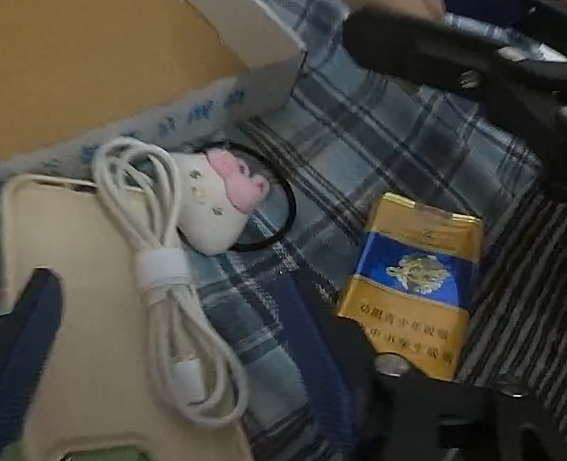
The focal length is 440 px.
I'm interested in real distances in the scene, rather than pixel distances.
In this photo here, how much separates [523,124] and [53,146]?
0.157 metres

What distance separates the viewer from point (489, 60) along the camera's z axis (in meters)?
0.099

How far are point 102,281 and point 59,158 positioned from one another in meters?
0.053

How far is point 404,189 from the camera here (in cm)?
23.2

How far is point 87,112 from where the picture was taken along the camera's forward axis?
0.204 m

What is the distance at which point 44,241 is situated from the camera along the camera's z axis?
143 millimetres

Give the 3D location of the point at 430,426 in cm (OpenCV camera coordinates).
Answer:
(2.7, 3.4, 6.9)

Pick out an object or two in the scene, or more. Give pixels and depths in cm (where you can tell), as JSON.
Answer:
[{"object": "beige phone case", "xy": [113, 367], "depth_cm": 13.5}, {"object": "black hair tie", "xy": [285, 209]}, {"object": "open cardboard box", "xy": [26, 51], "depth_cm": 21.2}, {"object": "coiled white cable", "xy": [170, 281]}]

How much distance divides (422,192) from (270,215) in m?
0.088

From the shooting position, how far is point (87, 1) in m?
0.245

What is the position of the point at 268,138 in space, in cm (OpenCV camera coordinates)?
(-0.8, -4.7, 22.7)

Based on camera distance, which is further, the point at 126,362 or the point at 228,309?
the point at 228,309

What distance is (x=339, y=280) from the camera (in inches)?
7.72

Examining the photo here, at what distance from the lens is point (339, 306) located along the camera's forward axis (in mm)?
168

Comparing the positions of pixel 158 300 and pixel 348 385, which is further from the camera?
pixel 158 300

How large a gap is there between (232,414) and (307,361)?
0.199ft

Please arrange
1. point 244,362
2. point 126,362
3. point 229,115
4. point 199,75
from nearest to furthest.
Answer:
point 126,362 < point 244,362 < point 229,115 < point 199,75

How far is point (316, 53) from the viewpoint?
0.269 metres
